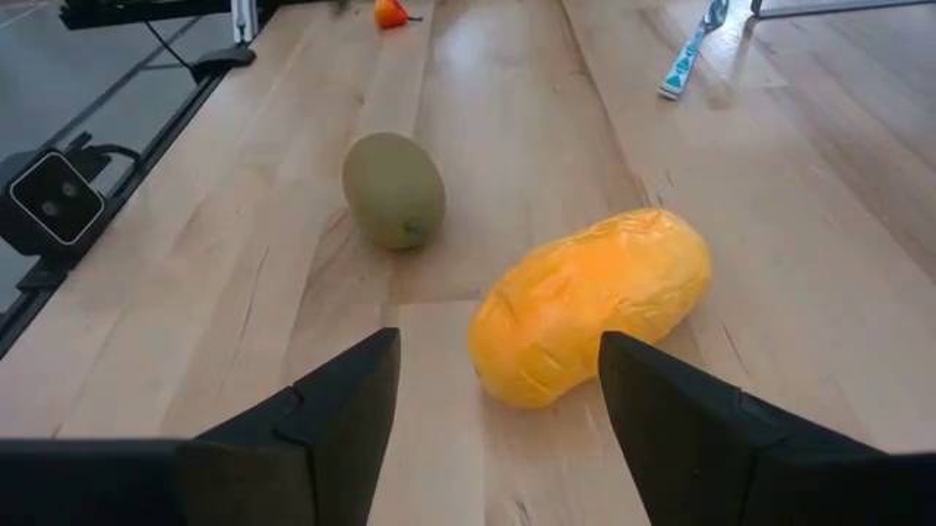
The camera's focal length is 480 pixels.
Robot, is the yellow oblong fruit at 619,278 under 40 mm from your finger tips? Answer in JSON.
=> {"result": false}
